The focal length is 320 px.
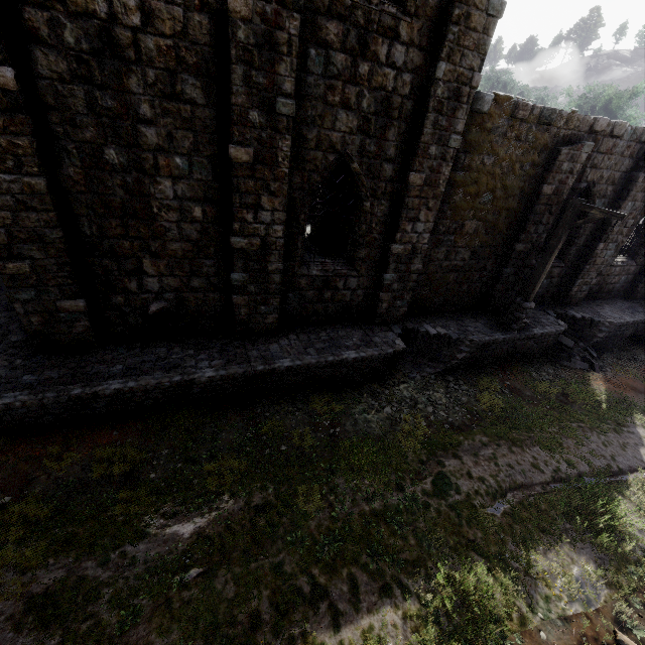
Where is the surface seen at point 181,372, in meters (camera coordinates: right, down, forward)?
(-3.46, 1.23, 7.95)

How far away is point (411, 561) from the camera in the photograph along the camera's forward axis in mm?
6094

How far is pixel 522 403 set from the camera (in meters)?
10.5

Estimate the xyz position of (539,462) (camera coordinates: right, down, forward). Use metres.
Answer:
(5.84, 3.75, 8.67)

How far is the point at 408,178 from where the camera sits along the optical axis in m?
8.69

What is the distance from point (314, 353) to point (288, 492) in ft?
12.6

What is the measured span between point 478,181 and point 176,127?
334 inches

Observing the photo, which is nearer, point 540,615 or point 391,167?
point 540,615

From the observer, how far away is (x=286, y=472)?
7000 mm

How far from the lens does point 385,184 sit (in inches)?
350

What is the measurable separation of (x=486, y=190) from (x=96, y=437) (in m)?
12.6

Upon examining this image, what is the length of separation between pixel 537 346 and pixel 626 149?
296 inches

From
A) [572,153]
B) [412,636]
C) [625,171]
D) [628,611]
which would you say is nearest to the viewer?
[412,636]

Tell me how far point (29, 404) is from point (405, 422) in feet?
29.1

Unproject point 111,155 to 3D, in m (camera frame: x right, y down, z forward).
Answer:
(-4.26, -3.37, 6.51)

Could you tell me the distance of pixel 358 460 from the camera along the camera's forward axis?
290 inches

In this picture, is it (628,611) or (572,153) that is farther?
(572,153)

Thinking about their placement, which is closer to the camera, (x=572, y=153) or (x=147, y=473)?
(x=147, y=473)

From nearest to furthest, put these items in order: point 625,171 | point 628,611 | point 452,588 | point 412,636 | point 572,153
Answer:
1. point 412,636
2. point 452,588
3. point 628,611
4. point 572,153
5. point 625,171

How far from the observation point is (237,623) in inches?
195

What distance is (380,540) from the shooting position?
630 centimetres

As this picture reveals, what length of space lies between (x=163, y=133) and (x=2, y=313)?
7.23m

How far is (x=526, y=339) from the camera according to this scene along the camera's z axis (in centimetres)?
1215
